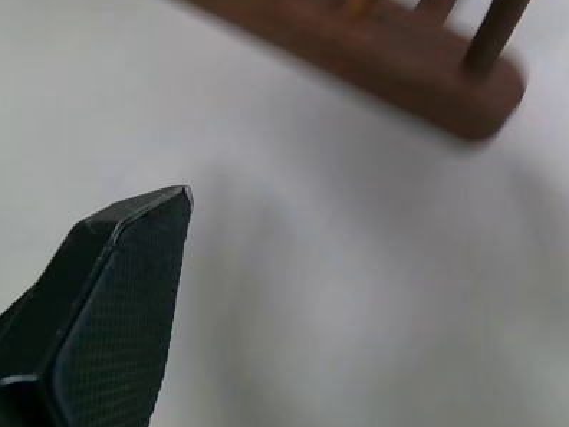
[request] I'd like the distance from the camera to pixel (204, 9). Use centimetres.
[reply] 16.6
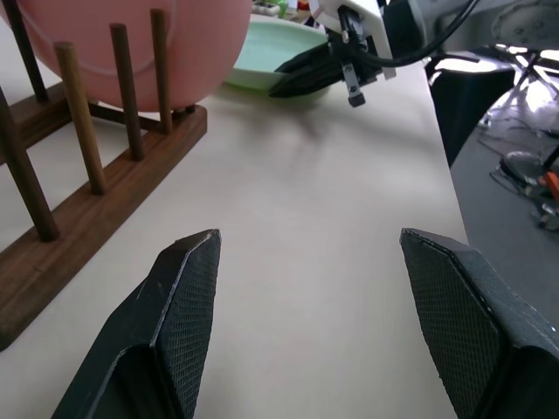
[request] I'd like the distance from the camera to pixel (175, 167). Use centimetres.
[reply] 24.5
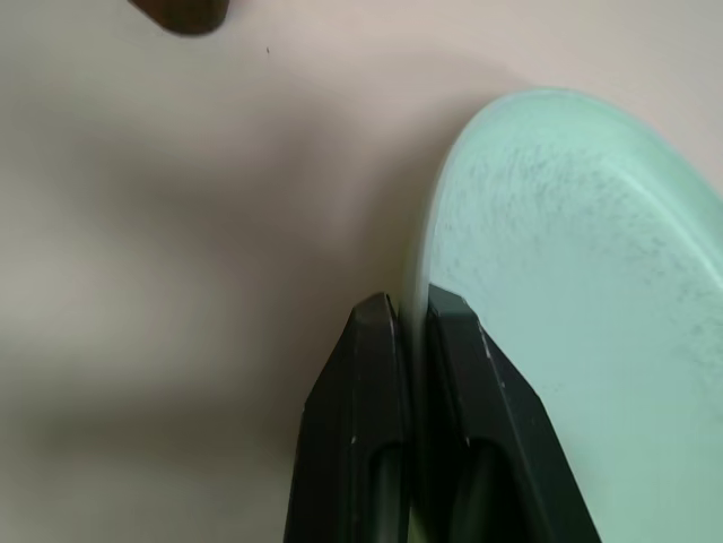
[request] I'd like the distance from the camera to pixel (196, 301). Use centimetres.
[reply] 9.7
